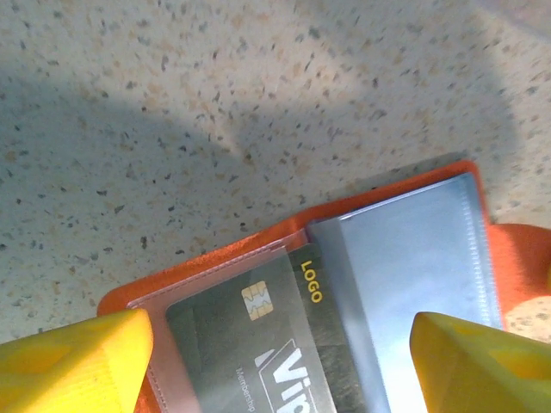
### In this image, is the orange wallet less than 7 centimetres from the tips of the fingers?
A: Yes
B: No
B

